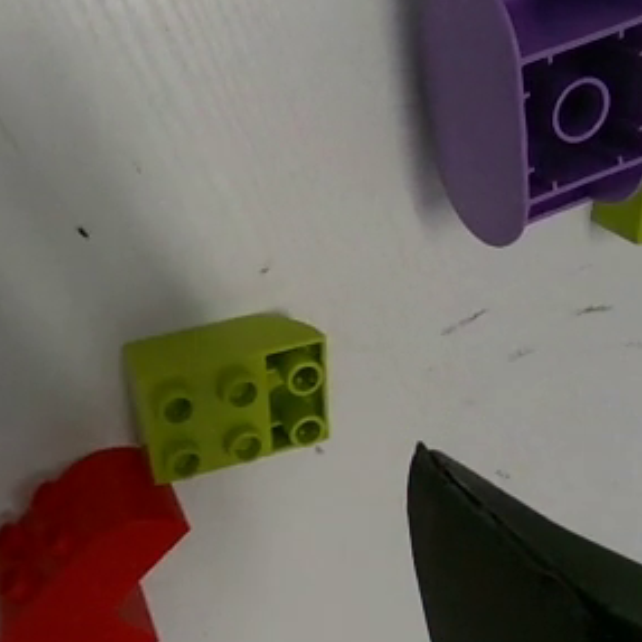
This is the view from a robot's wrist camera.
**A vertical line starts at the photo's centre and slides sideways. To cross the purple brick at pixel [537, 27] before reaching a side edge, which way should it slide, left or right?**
right

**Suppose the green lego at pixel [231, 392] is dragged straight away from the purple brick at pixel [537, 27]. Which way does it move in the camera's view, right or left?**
left

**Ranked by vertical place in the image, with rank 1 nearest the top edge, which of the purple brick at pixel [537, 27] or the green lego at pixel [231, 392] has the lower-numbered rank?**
the purple brick

